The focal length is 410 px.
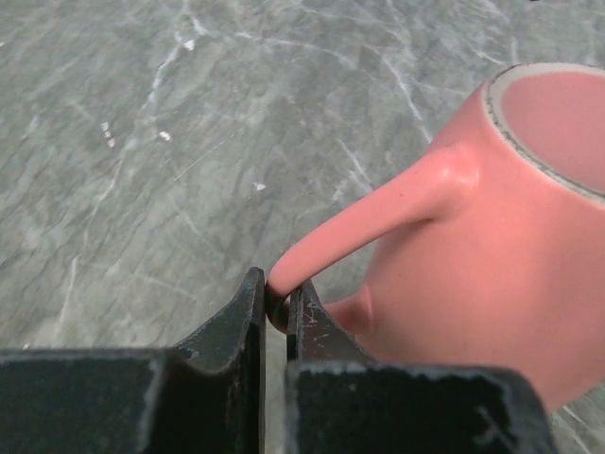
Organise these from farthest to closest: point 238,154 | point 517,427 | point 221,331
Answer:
point 238,154
point 221,331
point 517,427

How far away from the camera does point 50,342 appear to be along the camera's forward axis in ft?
0.610

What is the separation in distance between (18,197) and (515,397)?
258 millimetres

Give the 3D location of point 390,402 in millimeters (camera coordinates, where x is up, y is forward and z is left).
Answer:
(-14, 32, -7)

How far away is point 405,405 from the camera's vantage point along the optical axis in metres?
0.032

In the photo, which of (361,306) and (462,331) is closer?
(462,331)

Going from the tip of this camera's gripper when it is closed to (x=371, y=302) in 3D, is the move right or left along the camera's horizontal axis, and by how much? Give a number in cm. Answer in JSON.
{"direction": "right", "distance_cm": 2.9}

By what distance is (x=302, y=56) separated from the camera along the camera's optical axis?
25.8cm

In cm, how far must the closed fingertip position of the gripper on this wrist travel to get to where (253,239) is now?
5.9

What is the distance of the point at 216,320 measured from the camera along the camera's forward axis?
96 mm

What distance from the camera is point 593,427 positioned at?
16.0 cm

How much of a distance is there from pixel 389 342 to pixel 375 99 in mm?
158

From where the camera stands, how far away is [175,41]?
0.270 metres

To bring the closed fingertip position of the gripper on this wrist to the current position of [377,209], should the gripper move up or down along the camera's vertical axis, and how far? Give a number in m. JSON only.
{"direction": "up", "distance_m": 0.023}

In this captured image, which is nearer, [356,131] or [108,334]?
[108,334]

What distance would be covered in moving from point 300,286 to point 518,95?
0.245 feet

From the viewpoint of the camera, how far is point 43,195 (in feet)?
0.727

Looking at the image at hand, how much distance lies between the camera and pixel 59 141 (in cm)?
23.8

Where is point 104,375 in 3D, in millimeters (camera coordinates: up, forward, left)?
(-12, 33, 16)

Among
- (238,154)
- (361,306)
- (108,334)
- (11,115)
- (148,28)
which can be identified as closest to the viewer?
(361,306)

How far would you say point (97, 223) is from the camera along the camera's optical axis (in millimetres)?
212

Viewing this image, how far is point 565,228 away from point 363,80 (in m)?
0.191

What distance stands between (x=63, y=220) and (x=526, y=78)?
8.54 inches

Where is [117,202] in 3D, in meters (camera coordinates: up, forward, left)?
(0.013, 0.217, 0.099)

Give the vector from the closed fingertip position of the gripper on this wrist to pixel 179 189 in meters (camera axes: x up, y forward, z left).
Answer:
(0.038, 0.070, 0.060)

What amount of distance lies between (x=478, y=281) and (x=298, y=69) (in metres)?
0.199

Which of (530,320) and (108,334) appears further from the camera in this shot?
(108,334)
